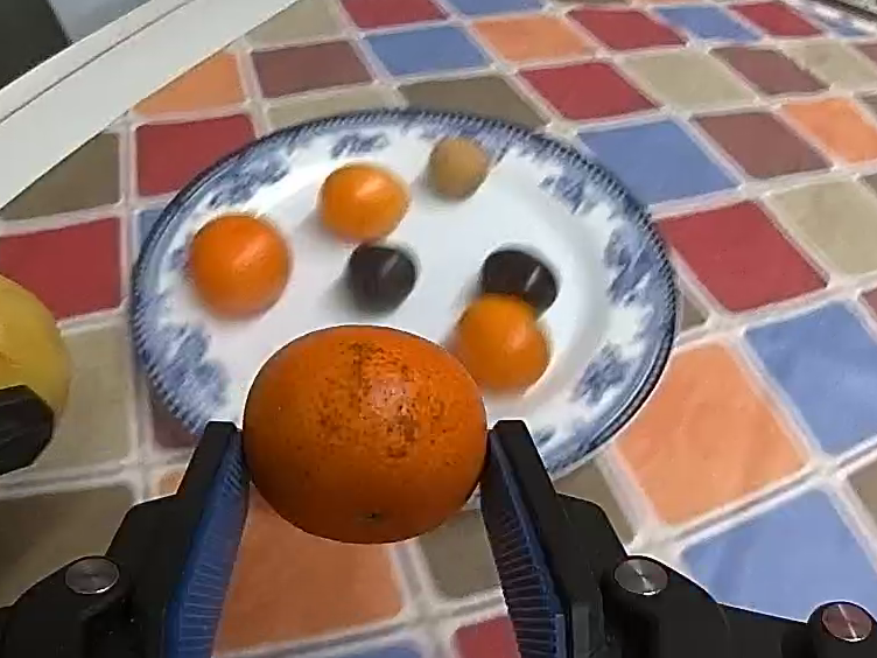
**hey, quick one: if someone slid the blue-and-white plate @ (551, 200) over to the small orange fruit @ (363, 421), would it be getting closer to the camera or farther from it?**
closer

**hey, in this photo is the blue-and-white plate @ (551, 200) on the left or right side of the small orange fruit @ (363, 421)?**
right

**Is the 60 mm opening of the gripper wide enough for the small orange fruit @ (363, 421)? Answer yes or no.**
yes

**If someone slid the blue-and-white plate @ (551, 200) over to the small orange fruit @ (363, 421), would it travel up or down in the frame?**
down

